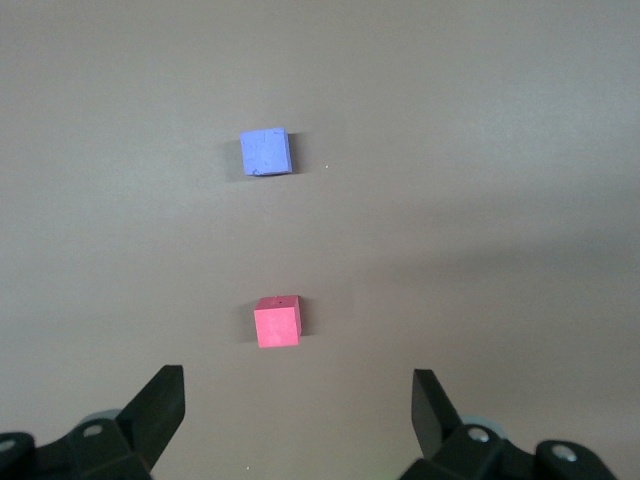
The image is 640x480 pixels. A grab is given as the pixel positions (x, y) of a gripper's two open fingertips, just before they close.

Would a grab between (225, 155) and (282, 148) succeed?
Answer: No

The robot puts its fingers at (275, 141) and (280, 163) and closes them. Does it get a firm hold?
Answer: No

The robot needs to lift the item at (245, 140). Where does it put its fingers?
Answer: [[239, 157], [296, 150]]

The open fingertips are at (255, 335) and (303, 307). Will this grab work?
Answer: Yes

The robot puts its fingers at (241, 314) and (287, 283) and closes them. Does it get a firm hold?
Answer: No

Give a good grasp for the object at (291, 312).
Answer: [[253, 323], [305, 317]]

